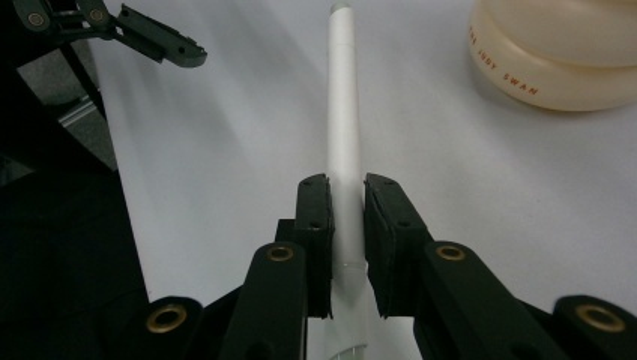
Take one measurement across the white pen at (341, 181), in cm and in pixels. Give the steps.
True size ≈ 1.0 cm
Opposite edges: (328, 181), (362, 181)
Size in pixels = 362 - 328 = 34 px
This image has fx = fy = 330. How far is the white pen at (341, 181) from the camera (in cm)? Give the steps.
Depth = focal length * true size / size in pixels = 330 * 1.0 / 34 = 9.7 cm
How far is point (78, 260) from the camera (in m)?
0.243
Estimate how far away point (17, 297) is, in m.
0.222
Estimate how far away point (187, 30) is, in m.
0.268
